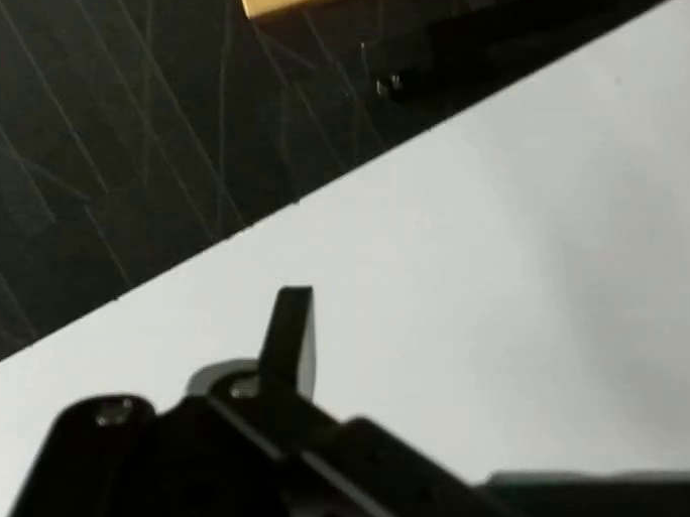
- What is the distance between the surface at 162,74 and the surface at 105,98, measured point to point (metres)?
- They're about 0.14 meters apart.
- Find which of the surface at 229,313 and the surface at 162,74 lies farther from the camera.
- The surface at 162,74 is deeper.
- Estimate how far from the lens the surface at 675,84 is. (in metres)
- Somewhere near 0.46 meters.
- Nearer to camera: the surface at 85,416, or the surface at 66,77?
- It looks like the surface at 85,416 is nearer.
